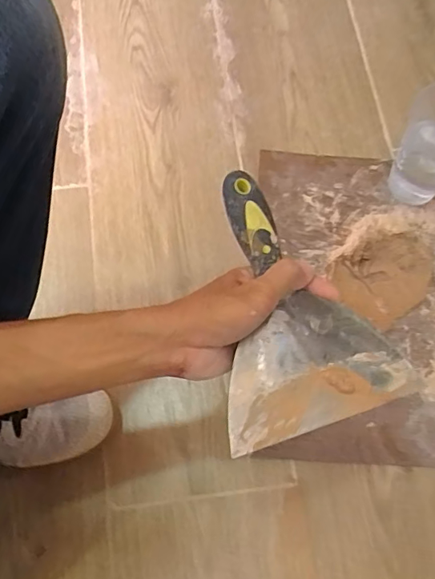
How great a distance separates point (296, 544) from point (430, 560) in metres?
0.140

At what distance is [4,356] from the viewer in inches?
12.10

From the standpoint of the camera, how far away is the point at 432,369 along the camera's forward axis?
570 millimetres

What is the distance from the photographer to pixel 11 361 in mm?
308

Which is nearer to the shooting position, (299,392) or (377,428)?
(299,392)

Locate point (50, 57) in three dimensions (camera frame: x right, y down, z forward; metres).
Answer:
(-0.088, -0.122, 0.273)

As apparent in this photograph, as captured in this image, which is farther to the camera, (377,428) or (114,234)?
(114,234)

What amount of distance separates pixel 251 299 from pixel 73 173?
0.433 meters

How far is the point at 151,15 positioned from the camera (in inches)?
31.35

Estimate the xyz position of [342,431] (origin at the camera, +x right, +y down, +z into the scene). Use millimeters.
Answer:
(139, 159, 536)

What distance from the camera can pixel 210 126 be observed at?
0.716 meters

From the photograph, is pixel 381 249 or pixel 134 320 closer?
pixel 134 320

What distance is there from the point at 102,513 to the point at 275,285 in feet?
1.074

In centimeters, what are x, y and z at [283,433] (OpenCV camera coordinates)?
(4.5, 9.9, 32.9)

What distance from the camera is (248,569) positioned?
1.593ft

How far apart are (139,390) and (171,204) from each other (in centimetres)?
25.1

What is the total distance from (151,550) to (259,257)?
1.090 feet

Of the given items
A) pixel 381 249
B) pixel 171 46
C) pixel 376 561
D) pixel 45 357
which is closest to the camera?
pixel 45 357

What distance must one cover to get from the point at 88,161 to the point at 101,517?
1.482ft

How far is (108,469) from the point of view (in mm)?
517

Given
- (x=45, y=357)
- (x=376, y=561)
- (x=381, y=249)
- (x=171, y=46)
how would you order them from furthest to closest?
(x=171, y=46), (x=381, y=249), (x=376, y=561), (x=45, y=357)

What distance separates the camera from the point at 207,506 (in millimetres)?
508

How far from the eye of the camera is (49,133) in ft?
1.017
